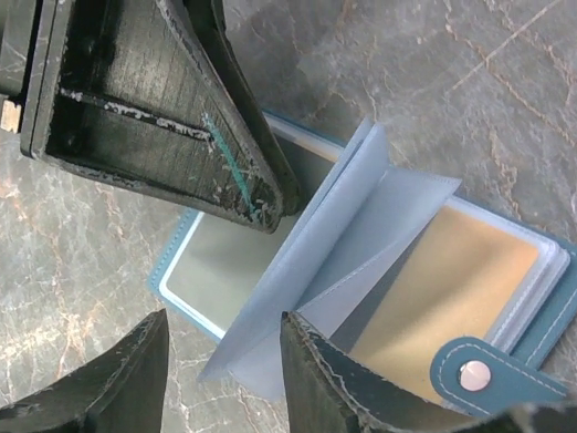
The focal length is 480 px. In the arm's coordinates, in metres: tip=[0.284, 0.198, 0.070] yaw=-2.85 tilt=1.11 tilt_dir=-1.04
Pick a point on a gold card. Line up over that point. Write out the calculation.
Gold card: pixel (470, 263)
Where the gripper would land: (291, 328)
Offset right in the picture ≈ 0.071 m
Offset up in the picture ≈ 0.020 m
Picture right, in the arm's axes = (cos(yaw), sin(yaw)) = (cos(-2.85), sin(-2.85)) = (-0.958, -0.287)
Picture up, in the arm's axes = (-sin(yaw), cos(yaw)) = (0.287, -0.958)
Move = offset right * picture right + offset up * picture up = 0.071 * (-0.958, -0.287) + 0.020 * (0.287, -0.958) = (-0.062, -0.040) m
Target = tip + move = (0.284, 0.198) + (-0.062, -0.040) = (0.222, 0.158) m
Length of the move = sqrt((-0.062)^2 + (-0.040)^2) = 0.074 m
Lined up already (within 0.02 m)? 0.074 >= 0.02, so no
